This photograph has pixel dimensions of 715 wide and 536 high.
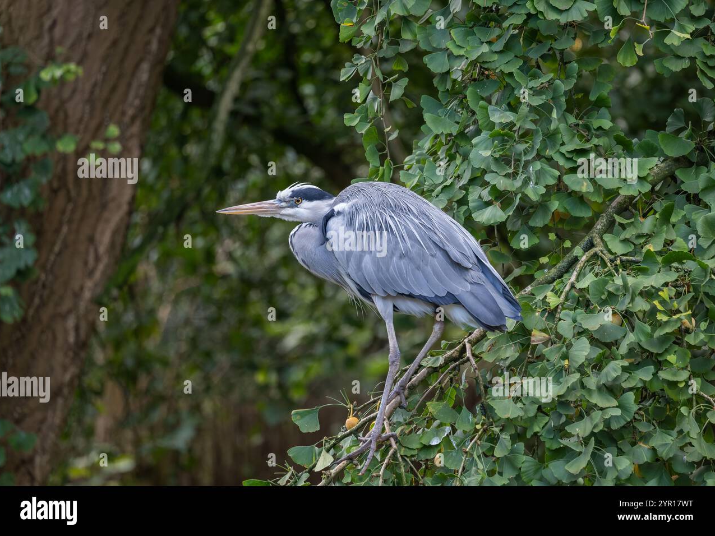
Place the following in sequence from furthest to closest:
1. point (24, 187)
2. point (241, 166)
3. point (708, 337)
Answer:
1. point (241, 166)
2. point (24, 187)
3. point (708, 337)

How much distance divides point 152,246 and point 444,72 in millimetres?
4617

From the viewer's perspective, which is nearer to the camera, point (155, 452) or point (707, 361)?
point (707, 361)

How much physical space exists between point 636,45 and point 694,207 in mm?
587

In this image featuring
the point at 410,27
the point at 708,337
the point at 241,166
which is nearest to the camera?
the point at 708,337

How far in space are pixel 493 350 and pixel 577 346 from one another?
562mm

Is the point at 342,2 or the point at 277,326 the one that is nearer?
the point at 342,2

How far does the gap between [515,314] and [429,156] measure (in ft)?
3.27

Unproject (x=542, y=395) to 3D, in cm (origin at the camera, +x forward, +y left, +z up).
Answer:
(452, -52, -36)

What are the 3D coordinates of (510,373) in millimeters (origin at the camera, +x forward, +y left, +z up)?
(5028, -480, -330)

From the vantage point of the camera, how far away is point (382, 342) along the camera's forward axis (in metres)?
12.4

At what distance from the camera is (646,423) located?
4.49 meters

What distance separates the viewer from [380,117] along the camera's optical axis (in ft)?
18.6

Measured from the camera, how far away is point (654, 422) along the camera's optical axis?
458cm

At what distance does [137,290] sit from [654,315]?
876 cm

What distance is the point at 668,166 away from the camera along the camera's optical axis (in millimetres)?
5352

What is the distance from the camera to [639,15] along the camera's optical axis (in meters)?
5.18

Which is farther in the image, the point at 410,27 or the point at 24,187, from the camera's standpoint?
the point at 24,187

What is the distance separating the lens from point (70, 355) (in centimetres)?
872

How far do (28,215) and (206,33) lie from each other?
4.16 meters

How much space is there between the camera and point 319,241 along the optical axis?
6148 millimetres

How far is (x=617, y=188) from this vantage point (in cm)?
517

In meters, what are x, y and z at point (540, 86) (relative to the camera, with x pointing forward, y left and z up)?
(5.09, -0.58, 0.58)
